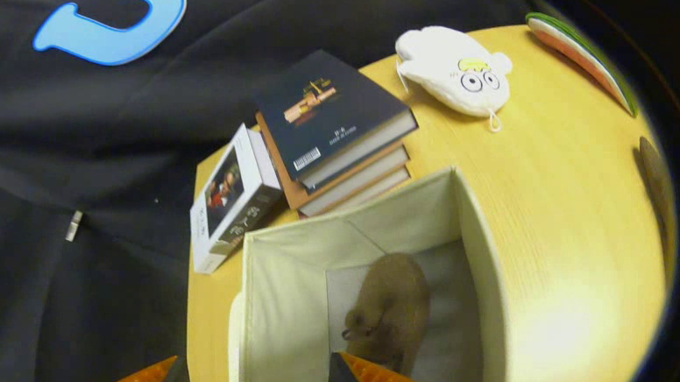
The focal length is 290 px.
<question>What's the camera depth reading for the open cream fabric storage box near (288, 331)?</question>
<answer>Around 26.2 centimeters.</answer>
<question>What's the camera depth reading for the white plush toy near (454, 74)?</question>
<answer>Around 35.0 centimeters.</answer>
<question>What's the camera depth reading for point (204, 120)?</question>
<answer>Around 67.8 centimeters.</answer>
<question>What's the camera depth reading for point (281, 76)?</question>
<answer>Around 50.0 centimeters.</answer>
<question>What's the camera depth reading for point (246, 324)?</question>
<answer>Around 21.2 centimeters.</answer>
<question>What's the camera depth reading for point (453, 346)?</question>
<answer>Around 25.6 centimeters.</answer>
